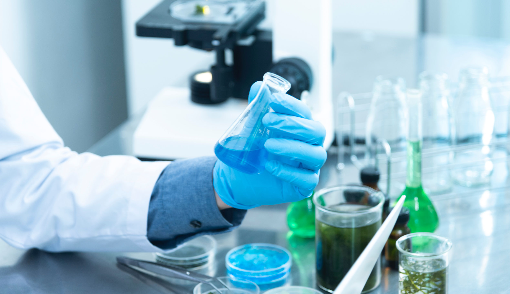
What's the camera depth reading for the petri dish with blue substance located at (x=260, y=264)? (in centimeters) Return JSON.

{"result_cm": 85.7}

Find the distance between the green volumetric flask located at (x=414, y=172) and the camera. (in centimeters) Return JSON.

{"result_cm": 86.0}

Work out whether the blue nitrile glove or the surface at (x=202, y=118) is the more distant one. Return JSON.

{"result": "surface at (x=202, y=118)"}

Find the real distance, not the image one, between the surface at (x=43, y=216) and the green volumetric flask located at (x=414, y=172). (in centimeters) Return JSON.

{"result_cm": 40.7}

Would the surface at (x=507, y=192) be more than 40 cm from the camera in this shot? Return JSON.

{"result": true}

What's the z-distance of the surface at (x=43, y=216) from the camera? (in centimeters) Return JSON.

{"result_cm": 90.7}

